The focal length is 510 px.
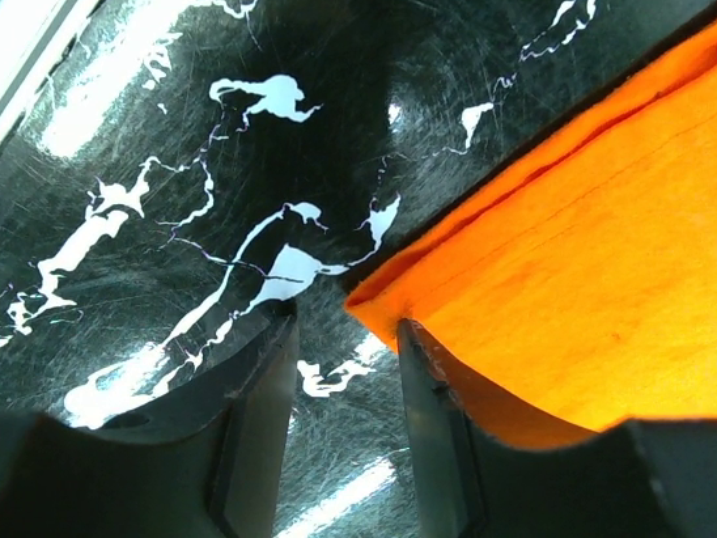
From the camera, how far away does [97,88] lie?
0.355 ft

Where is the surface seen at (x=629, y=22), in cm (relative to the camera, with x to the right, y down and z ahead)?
(6.2, -5.7, 11.6)

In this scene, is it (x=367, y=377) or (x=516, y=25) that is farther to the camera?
(x=367, y=377)

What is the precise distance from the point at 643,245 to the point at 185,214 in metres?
0.128

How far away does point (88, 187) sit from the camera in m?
0.120

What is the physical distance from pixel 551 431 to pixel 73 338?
13.0 cm

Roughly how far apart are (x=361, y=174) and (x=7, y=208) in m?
0.086

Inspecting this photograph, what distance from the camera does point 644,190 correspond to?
138 mm

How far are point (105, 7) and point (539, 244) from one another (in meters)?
0.120

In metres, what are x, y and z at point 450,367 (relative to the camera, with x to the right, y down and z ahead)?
(0.019, 0.020, 0.105)

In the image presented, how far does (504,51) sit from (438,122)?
2.1 cm

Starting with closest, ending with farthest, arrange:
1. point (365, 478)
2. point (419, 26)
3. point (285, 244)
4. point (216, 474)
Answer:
point (216, 474)
point (419, 26)
point (285, 244)
point (365, 478)

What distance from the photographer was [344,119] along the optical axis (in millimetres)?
120

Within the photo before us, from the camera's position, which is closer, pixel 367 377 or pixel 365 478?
pixel 367 377

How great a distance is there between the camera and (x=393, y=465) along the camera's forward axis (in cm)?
19.4

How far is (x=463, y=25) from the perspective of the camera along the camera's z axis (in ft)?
0.367

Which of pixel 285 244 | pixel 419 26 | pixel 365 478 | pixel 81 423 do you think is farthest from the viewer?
pixel 365 478

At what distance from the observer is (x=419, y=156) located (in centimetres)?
12.7

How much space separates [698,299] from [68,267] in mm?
188

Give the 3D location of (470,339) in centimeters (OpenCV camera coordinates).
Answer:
(3.5, 2.2, 15.9)

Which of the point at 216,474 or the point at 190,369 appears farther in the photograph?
the point at 190,369

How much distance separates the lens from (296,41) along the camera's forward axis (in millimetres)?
109

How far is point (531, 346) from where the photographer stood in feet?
0.541
